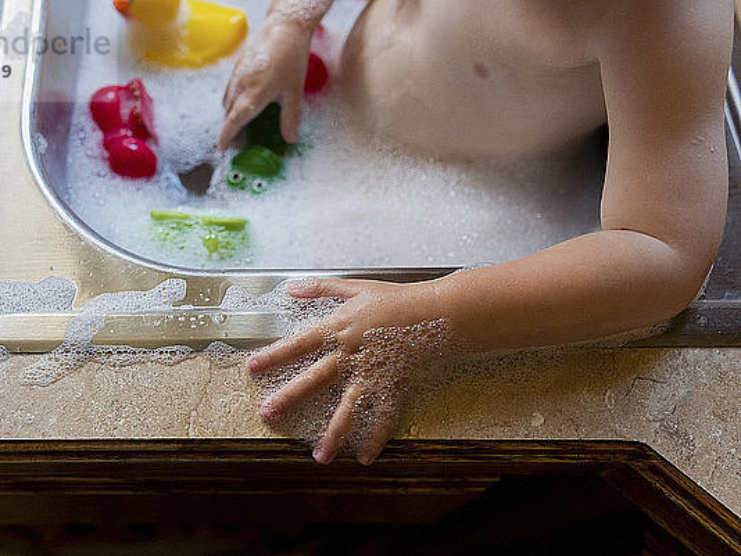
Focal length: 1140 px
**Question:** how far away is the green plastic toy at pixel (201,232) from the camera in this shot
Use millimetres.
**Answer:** About 816 mm.

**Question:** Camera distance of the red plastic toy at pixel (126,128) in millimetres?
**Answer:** About 870 mm.

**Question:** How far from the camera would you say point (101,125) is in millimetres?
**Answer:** About 867 mm.

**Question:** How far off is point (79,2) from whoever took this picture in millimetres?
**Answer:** About 892 mm.

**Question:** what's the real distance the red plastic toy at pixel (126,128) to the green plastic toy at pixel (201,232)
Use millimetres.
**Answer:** About 116 mm.

